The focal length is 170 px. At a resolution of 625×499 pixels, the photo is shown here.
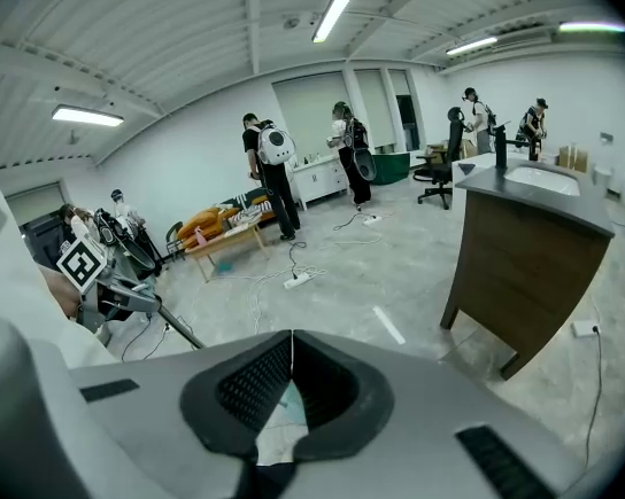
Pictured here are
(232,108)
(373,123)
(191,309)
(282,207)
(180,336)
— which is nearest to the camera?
(180,336)

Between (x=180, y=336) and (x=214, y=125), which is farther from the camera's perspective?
(x=214, y=125)

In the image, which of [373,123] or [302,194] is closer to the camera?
[302,194]

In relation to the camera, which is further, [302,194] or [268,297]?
[302,194]

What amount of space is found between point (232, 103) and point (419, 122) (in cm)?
436.4

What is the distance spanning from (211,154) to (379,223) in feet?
9.99

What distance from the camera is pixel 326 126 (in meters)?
3.07

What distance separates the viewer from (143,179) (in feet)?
7.63

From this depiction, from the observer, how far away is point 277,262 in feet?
6.06

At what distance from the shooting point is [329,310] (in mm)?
1138

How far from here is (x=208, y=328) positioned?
1222mm

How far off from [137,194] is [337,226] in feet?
12.63

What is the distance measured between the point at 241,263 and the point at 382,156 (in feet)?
10.37

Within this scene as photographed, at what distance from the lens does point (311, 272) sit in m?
1.54

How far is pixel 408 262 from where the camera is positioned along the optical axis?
130.8 cm

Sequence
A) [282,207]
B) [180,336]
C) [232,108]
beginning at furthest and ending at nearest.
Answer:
[232,108] → [282,207] → [180,336]

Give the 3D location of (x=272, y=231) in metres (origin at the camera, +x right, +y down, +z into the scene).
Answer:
(-0.628, -0.291, 2.698)

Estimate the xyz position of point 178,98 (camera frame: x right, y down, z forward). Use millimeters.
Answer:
(-2283, -2677, 1912)

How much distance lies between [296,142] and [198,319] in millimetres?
3304

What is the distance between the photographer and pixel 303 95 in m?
2.70

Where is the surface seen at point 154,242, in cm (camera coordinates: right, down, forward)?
(-330.1, -12.6, 281.7)

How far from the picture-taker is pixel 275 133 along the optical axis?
1.67 metres

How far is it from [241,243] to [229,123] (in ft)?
7.35
